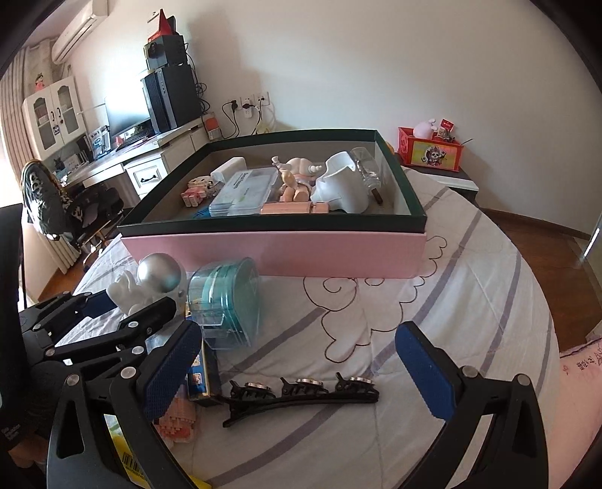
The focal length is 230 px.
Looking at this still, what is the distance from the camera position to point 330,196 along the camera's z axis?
21.5 centimetres

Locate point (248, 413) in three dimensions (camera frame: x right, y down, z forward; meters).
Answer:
(-0.028, 0.088, 0.108)

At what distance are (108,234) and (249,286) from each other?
79.44 inches

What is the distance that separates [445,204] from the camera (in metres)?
0.235

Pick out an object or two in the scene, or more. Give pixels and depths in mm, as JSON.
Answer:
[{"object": "black hair clip", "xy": [301, 395], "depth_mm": 113}]

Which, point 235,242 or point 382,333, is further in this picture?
point 235,242

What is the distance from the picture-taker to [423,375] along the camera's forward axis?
0.074m

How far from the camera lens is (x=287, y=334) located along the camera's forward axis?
0.152 meters

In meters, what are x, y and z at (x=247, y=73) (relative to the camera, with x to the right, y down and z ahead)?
(-0.281, -1.034, 0.977)

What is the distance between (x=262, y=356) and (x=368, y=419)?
0.079 meters

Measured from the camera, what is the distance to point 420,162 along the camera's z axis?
0.990 m

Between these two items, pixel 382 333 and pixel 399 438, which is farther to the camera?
pixel 382 333

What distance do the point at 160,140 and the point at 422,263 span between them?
110.1cm

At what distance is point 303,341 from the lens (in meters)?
0.146

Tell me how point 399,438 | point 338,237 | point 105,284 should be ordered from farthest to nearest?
point 105,284 → point 338,237 → point 399,438

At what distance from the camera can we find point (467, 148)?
101.6 centimetres

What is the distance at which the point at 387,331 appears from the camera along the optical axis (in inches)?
5.56

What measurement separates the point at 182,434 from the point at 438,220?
28.8 centimetres
